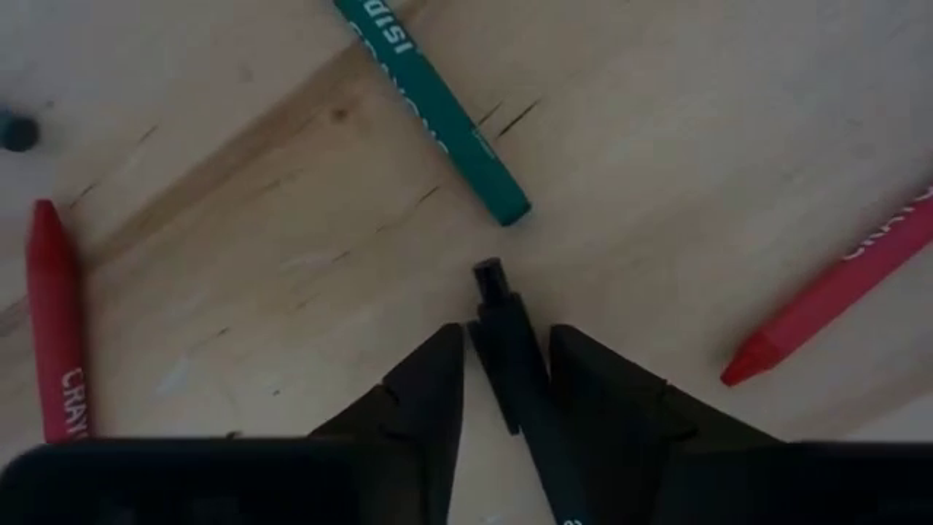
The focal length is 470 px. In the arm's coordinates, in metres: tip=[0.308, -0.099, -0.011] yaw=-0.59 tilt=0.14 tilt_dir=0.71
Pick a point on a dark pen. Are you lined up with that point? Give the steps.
Dark pen: pixel (502, 371)
Spot straight below the gripper: (513, 349)
Error right in the picture ≈ -0.002 m
Error up in the picture ≈ -0.005 m
Picture right, in the arm's axes = (cos(yaw), sin(yaw)) = (cos(-0.59), sin(-0.59)) = (0.831, -0.556)
Picture up, in the arm's axes = (-sin(yaw), cos(yaw)) = (0.556, 0.831)
Move = error right × picture right + error up × picture up = -0.002 × (0.831, -0.556) + (-0.005) × (0.556, 0.831) = (-0.004, -0.003) m
Target = tip + move = (0.308, -0.099) + (-0.004, -0.003) = (0.304, -0.102) m
Length of the move = √((-0.004)² + (-0.003)²) = 0.005 m
Lined up (within 0.02 m)? 0.005 < 0.02, so yes
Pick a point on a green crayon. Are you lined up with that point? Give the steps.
Green crayon: pixel (436, 108)
Spot straight below the gripper: (513, 349)
Error right in the picture ≈ -0.016 m
Error up in the picture ≈ 0.052 m
Picture right, in the arm's axes = (cos(yaw), sin(yaw)) = (cos(-0.59), sin(-0.59)) = (0.831, -0.556)
Picture up, in the arm's axes = (-sin(yaw), cos(yaw)) = (0.556, 0.831)
Move = error right × picture right + error up × picture up = -0.016 × (0.831, -0.556) + 0.052 × (0.556, 0.831) = (0.016, 0.052) m
Target = tip + move = (0.308, -0.099) + (0.016, 0.052) = (0.324, -0.047) m
Length of the move = √(0.016² + 0.052²) = 0.054 m
Lined up (within 0.02 m)? 0.054 ≥ 0.02, so no
